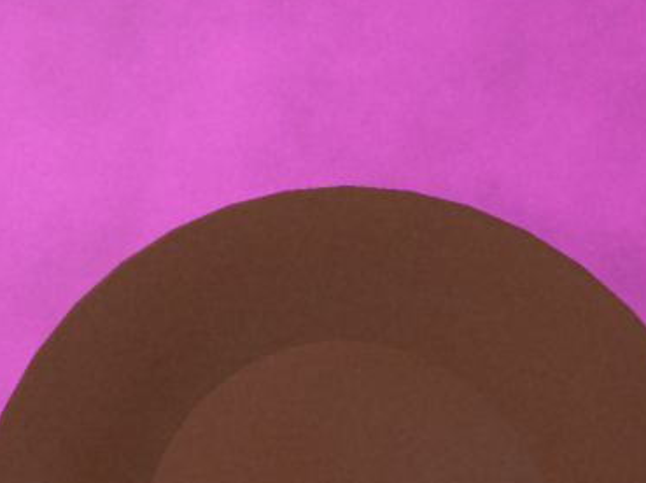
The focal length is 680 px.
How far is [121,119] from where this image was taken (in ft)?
0.856

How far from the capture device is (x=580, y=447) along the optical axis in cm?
22.1

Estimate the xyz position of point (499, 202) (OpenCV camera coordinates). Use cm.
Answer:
(6.4, -1.4, 25.5)

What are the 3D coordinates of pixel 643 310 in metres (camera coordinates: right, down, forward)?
(0.111, 0.025, 0.245)

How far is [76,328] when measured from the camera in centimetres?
21.5

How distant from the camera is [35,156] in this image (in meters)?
0.255

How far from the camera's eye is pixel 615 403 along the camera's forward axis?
220 millimetres

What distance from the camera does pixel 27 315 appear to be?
0.237 meters

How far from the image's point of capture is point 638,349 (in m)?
0.220

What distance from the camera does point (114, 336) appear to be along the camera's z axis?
219 mm

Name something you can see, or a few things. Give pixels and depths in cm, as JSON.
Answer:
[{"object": "plate", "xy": [326, 461], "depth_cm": 22.2}]

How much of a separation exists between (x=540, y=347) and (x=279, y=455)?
0.093m
